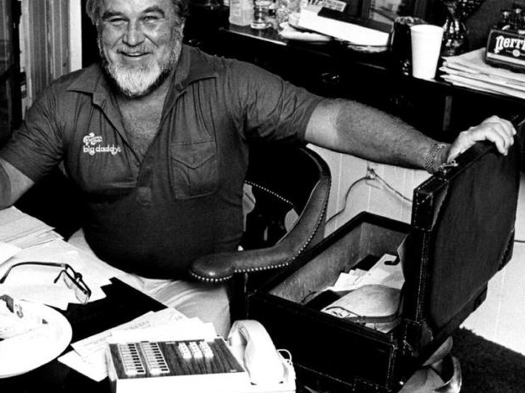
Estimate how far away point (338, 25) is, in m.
2.996
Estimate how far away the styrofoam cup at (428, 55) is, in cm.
265.8
